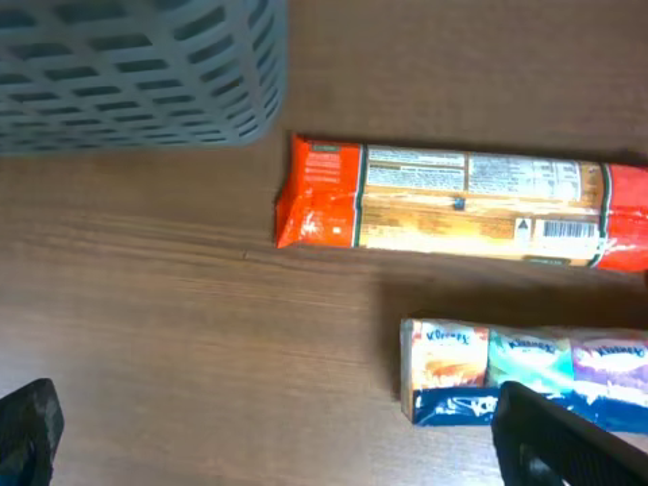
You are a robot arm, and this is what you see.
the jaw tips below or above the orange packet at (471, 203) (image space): below
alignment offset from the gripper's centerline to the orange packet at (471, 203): right: 14.9 cm / down: 4.2 cm
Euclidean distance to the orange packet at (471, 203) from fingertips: 29.4 cm
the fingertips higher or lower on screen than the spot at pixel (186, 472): higher
